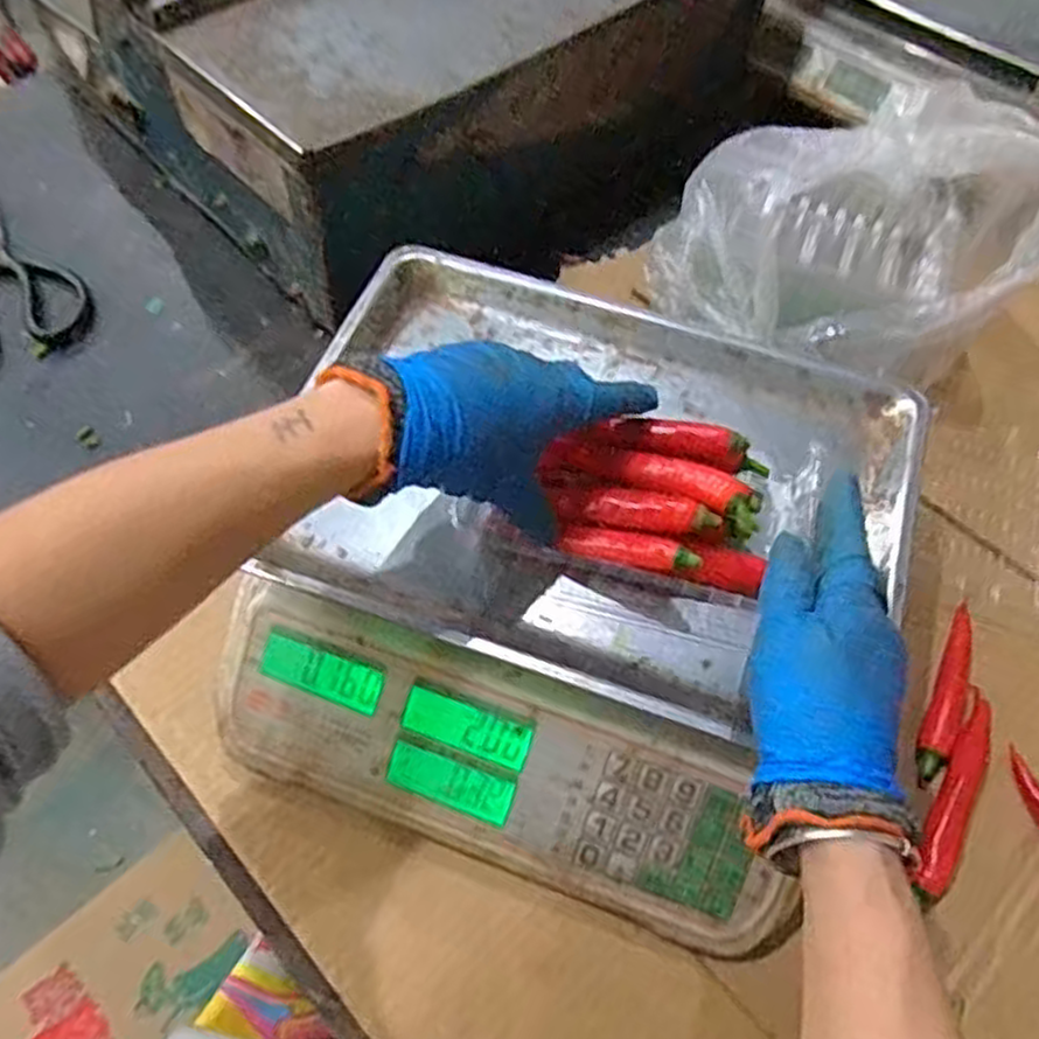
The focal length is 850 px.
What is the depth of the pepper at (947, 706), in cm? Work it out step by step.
Endpoints: (969, 613), (918, 785)
Physical size ≈ 11.1 cm
Size in pixels = √((969 - 918)² + (785 - 613)²) = 179 px
Depth = focal length × physical size / size in pixels = 850 × 11.1 / 179 = 52.7 cm
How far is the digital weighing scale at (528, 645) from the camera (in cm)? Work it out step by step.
Endpoints: (317, 364), (909, 561)
Physical size ≈ 36.6 cm
Size in pixels = √((909 - 317)² + (561 - 364)²) = 624 px
Depth = focal length × physical size / size in pixels = 850 × 36.6 / 624 = 49.9 cm
